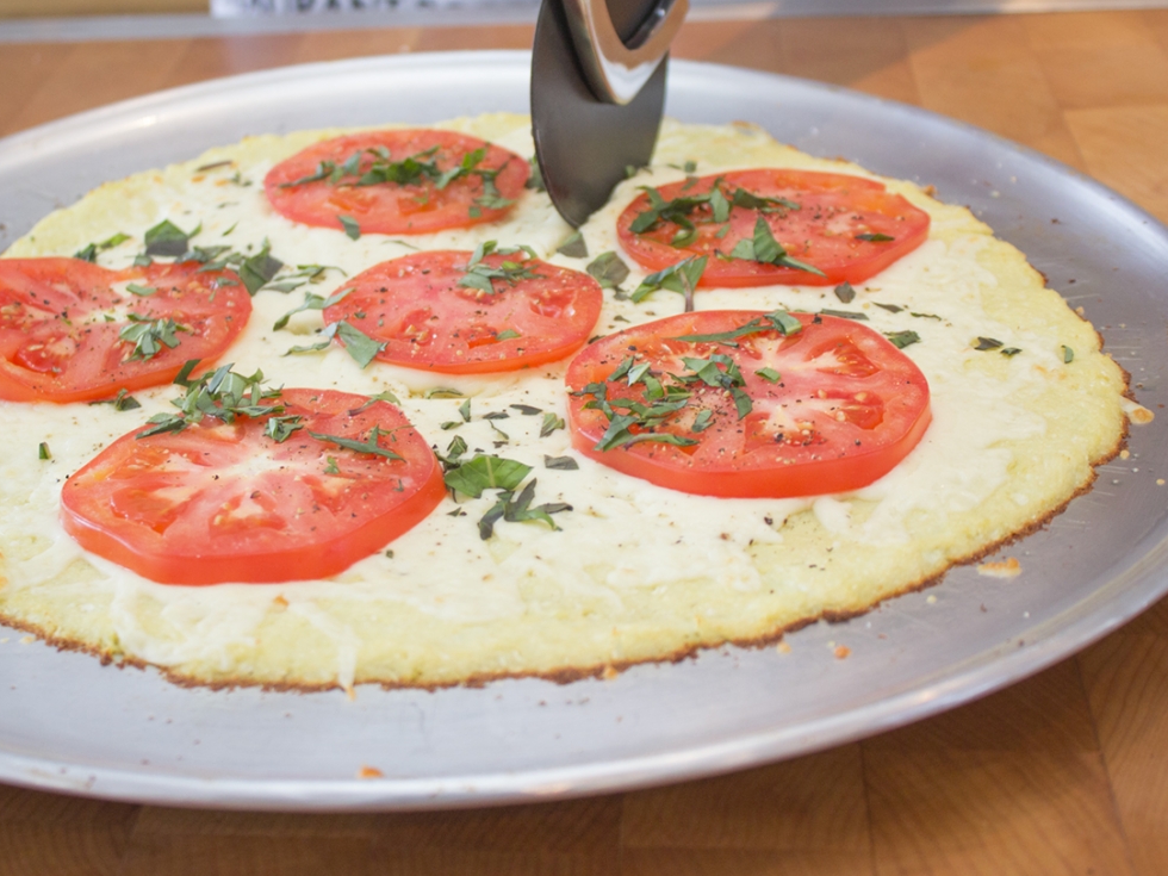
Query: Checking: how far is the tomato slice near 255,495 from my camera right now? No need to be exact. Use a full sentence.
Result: In camera coordinates, the tomato slice near 255,495 has a depth of 45 centimetres.
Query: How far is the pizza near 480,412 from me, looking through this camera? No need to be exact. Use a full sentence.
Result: The distance between the lens and the pizza near 480,412 is 50 centimetres.
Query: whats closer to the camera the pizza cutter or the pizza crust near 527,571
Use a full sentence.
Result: The nearer to the camera, of the pizza cutter and the pizza crust near 527,571, is the pizza crust.
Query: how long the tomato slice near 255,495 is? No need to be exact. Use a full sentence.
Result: The estimated length of the tomato slice near 255,495 is 9 centimetres.
